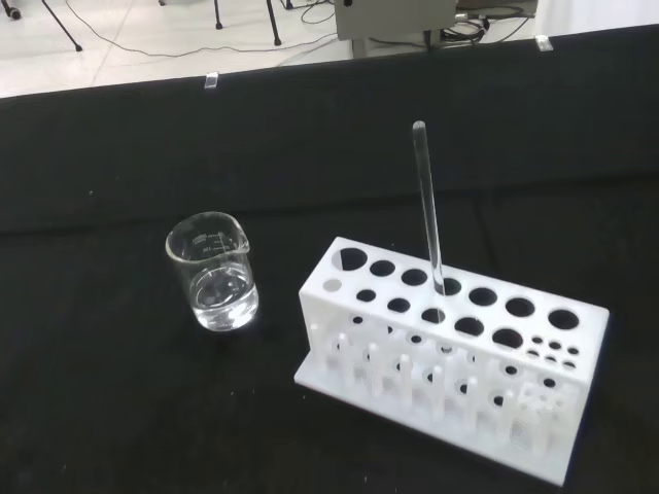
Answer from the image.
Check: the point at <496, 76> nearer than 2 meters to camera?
Yes.

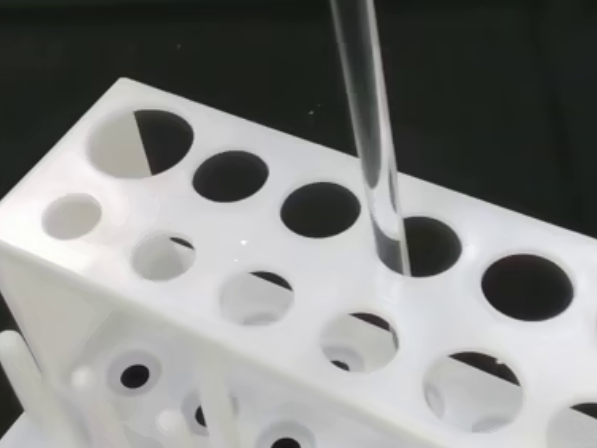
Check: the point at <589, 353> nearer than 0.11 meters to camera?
No.

